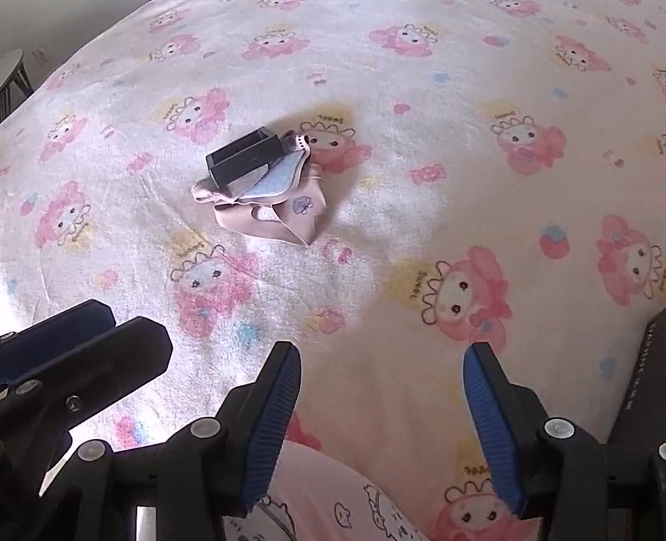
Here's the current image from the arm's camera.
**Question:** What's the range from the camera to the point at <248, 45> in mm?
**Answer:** Approximately 481 mm

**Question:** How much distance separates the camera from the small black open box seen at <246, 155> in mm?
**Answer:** Approximately 337 mm

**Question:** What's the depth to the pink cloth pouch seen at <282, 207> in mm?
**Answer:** Approximately 331 mm

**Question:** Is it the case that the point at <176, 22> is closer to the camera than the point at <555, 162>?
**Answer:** No

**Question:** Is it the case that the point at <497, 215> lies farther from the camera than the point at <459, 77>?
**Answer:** No

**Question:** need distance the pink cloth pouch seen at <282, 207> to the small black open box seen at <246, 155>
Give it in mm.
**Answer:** Approximately 58 mm

